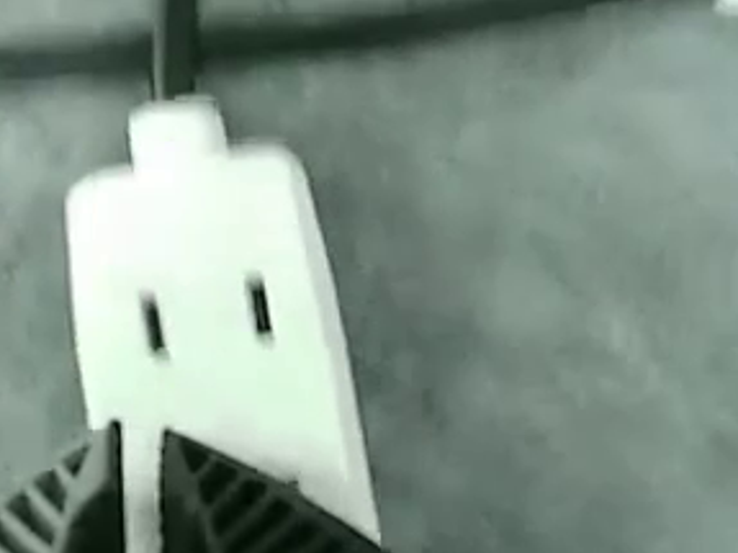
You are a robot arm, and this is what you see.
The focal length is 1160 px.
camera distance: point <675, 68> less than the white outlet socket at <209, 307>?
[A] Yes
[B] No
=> B
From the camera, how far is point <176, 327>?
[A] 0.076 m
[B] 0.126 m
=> B
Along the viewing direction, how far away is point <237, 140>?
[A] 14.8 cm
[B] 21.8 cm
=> A
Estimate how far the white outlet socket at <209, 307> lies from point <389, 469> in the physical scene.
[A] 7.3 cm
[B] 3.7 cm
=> B
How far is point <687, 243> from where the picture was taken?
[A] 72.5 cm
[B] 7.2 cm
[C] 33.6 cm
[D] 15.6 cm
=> D
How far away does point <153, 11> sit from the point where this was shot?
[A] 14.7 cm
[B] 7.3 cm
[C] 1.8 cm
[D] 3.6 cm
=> A
